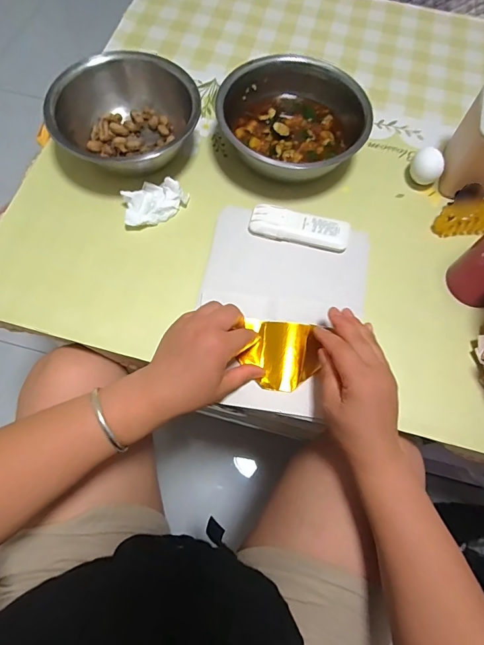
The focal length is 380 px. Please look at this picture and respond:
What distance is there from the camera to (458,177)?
1.670 feet

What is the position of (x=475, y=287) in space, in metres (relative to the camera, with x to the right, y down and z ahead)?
(0.274, -0.042, 0.451)

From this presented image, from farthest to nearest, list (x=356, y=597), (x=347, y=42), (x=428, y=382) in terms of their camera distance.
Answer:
(x=347, y=42) > (x=428, y=382) > (x=356, y=597)

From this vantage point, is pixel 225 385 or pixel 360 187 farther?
pixel 360 187

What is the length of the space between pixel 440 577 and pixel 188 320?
1.008 ft

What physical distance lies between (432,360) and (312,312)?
6.31 inches

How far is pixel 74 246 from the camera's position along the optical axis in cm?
46.9

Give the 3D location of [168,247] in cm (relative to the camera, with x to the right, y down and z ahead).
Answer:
(-9.5, -9.7, 49.7)

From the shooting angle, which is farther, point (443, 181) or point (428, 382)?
point (443, 181)

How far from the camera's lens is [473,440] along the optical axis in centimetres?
42.9

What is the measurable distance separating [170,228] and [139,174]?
0.083m

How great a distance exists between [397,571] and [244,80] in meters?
0.618

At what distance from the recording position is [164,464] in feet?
2.786

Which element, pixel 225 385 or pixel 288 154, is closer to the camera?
pixel 225 385

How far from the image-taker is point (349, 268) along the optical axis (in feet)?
1.587

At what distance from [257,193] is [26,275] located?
0.311 meters

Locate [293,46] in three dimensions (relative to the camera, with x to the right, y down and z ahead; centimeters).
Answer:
(8.7, -46.9, 65.3)

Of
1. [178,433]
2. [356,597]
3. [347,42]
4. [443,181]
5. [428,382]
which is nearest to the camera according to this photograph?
[356,597]

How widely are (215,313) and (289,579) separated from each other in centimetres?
28.4

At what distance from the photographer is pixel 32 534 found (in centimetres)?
39.3

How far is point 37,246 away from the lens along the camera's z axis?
46.2cm

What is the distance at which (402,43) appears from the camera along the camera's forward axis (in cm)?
65.9

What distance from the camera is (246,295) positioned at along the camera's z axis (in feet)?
1.510
